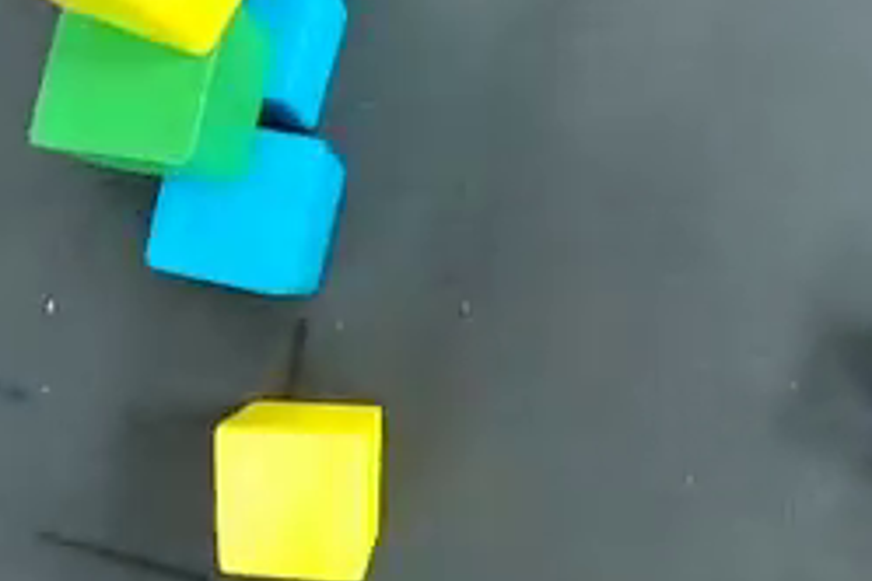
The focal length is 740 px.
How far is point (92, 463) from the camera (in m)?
0.173
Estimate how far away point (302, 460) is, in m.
0.135
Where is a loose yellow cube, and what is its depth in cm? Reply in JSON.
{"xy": [299, 495], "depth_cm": 13.6}
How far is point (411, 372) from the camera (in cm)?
16.6
